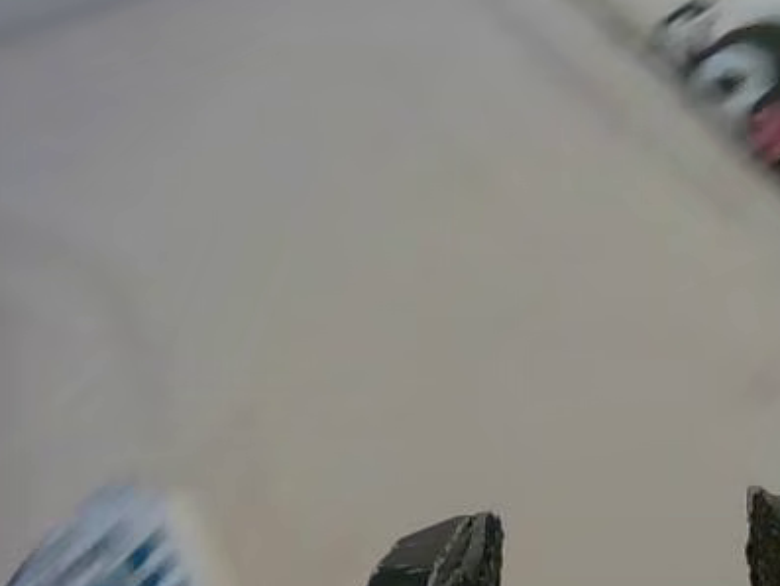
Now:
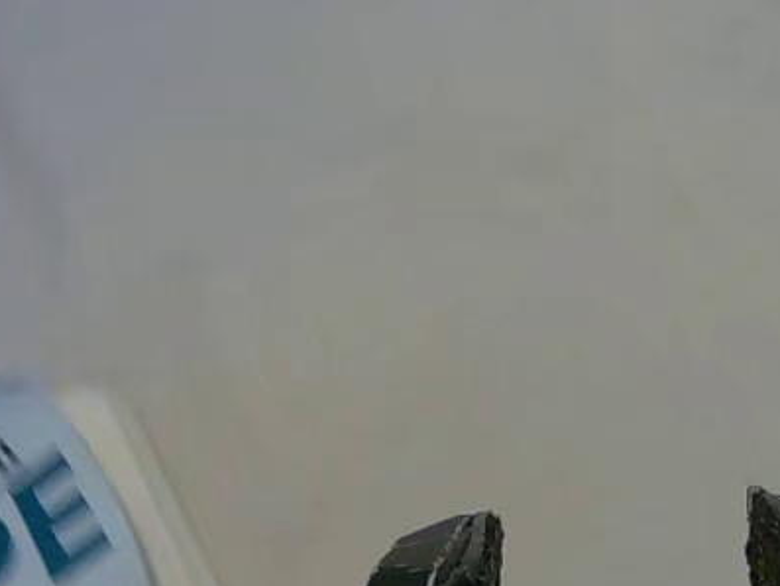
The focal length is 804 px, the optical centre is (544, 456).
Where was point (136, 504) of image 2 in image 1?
[202, 567]
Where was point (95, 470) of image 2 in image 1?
[175, 543]
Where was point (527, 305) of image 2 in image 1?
[492, 423]
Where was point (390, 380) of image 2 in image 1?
[389, 480]
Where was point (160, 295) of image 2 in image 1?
[227, 428]
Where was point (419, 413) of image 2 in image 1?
[410, 502]
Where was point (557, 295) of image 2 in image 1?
[514, 415]
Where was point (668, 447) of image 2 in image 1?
[595, 519]
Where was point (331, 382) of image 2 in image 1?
[346, 483]
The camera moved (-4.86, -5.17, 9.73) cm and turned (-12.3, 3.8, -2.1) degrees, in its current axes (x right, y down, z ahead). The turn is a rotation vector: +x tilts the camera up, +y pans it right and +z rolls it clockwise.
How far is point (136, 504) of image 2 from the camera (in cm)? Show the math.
Match in image 1: (202, 567)
Lens distortion: small
Without the rotation = (202, 567) rotated by (12.3, -3.8, 2.1) degrees = (138, 380)
Parallax in y = 380 − 504 = -124 px
Pixels from centre = 380 − 456 = -76 px
Depth = (focal length × move down − pixels from centre × move ahead) / parallax = (804 × (-5.17) − (-76) × 9.73) / (-124) = (-4156.68 − (-739.48)) / (-124) = -3417.2 / (-124) = 27.6 cm
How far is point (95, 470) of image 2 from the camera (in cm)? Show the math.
Match in image 1: (175, 543)
Lens distortion: small
Without the rotation = (175, 543) rotated by (12.3, -3.8, 2.1) degrees = (108, 355)
Parallax in y = 355 − 470 = -115 px
Pixels from centre = 355 − 456 = -101 px
Depth = (focal length × move down − pixels from centre × move ahead) / parallax = (804 × (-5.17) − (-101) × 9.73) / (-115) = (-4156.68 − (-982.73)) / (-115) = -3173.95 / (-115) = 27.6 cm
